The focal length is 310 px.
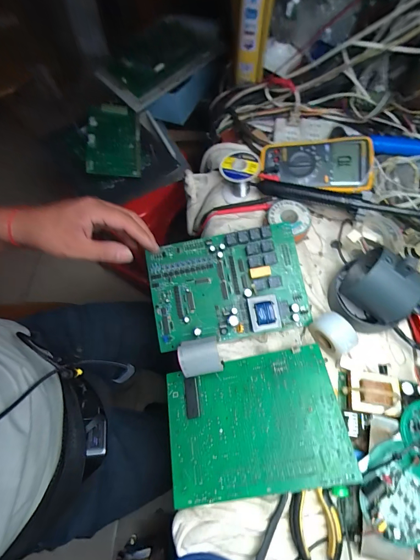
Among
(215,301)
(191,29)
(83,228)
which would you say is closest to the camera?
(83,228)

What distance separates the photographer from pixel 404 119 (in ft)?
1.93

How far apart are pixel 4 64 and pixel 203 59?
95.0 centimetres

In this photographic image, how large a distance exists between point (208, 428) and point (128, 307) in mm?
335

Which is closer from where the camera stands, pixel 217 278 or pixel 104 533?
pixel 217 278

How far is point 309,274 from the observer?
0.49m

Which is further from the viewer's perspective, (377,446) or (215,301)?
(215,301)

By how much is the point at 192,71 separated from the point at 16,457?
82.3 centimetres

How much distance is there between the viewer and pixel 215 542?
36.1cm

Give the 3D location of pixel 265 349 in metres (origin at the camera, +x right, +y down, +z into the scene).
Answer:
(0.080, 0.100, 0.447)

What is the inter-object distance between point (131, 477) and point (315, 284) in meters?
0.44

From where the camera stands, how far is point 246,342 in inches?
17.68

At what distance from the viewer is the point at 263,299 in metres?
0.43

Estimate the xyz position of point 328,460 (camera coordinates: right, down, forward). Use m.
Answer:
(0.137, 0.208, 0.358)

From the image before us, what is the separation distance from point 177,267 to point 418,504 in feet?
1.32

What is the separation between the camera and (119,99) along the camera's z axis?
2.588ft

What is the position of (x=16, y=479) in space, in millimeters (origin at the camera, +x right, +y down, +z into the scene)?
(-206, 212, 330)

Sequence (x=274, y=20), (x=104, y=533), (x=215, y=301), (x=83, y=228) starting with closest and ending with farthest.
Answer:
(x=83, y=228), (x=215, y=301), (x=274, y=20), (x=104, y=533)

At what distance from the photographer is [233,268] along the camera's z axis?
47.1 cm

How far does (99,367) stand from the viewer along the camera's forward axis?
1.675ft

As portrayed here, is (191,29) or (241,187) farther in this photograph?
(191,29)

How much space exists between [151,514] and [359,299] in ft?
3.06

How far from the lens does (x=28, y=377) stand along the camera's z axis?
0.39m
